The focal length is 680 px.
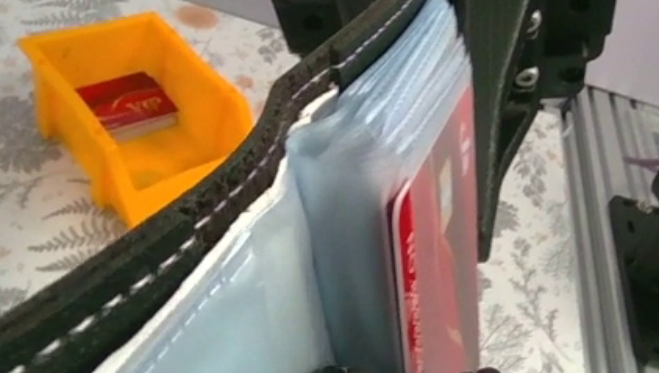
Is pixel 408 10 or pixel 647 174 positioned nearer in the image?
pixel 408 10

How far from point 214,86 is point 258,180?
502mm

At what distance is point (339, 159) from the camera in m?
0.087

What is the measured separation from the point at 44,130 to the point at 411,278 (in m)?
0.549

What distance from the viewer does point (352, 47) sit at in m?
0.098

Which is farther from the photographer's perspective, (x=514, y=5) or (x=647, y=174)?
(x=647, y=174)

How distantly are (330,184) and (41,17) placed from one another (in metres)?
0.697

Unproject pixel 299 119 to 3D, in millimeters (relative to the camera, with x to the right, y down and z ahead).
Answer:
(-4, -9, 89)

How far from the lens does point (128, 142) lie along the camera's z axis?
598 millimetres

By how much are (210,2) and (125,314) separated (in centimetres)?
83.6

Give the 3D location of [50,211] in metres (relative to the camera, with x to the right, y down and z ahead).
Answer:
(-0.209, 0.018, 0.535)

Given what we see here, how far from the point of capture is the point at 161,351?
0.068 metres

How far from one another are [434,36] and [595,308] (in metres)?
0.534

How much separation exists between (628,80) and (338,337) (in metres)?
0.838

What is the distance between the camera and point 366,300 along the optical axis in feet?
0.306

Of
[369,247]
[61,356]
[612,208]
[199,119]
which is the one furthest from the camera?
[612,208]

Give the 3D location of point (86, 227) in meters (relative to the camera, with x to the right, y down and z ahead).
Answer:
(-0.181, 0.030, 0.531)

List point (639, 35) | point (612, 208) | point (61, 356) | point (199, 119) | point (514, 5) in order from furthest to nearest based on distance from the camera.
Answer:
1. point (639, 35)
2. point (612, 208)
3. point (199, 119)
4. point (514, 5)
5. point (61, 356)

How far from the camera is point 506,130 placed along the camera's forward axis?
0.188m

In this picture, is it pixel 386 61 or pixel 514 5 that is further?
pixel 514 5

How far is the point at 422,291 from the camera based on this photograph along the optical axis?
100 mm

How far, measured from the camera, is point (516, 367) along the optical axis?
0.519m

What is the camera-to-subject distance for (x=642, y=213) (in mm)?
659
